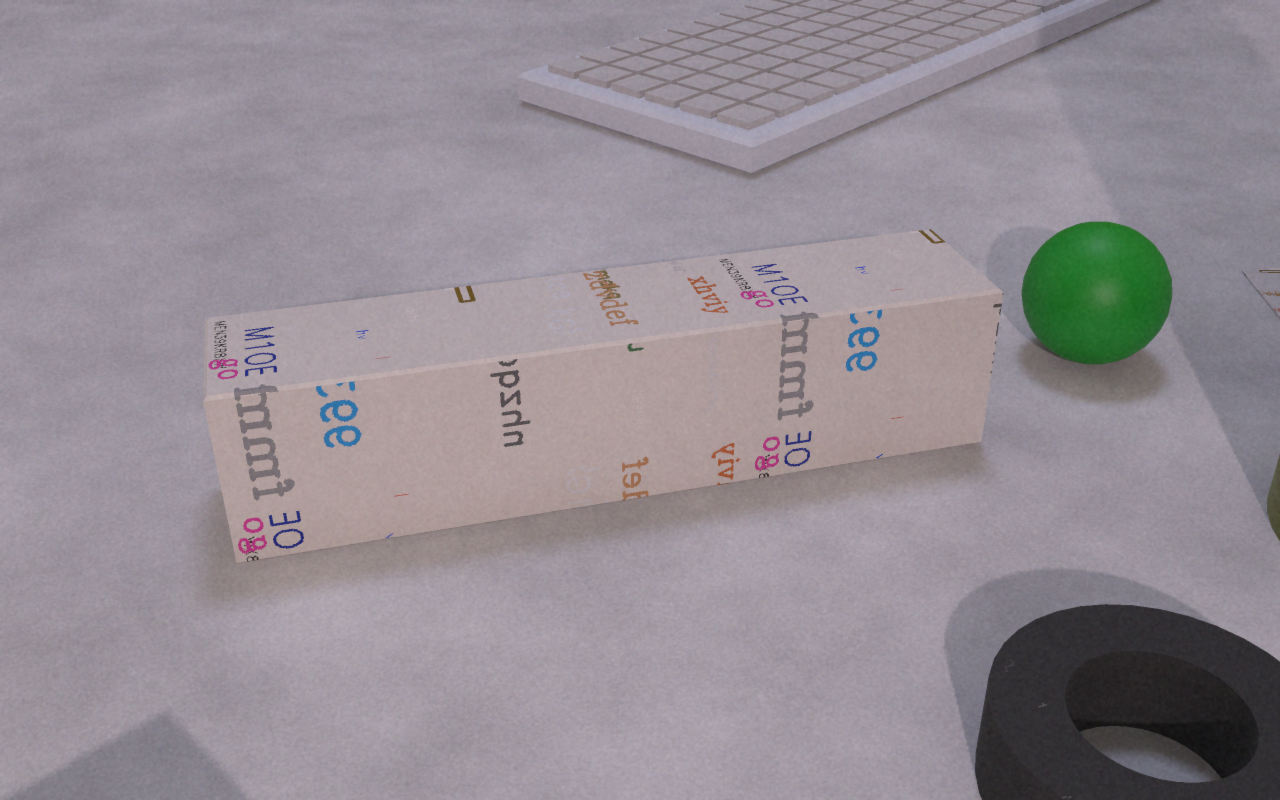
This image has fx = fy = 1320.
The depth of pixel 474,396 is 29.3 centimetres.
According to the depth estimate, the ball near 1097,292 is 35.0 centimetres from the camera.
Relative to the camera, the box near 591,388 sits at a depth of 30.0 centimetres.
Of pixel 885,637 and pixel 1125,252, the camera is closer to pixel 885,637.
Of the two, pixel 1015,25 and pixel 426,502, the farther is pixel 1015,25.
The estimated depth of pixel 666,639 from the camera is 27.7 centimetres.
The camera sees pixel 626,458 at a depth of 31.3 centimetres.
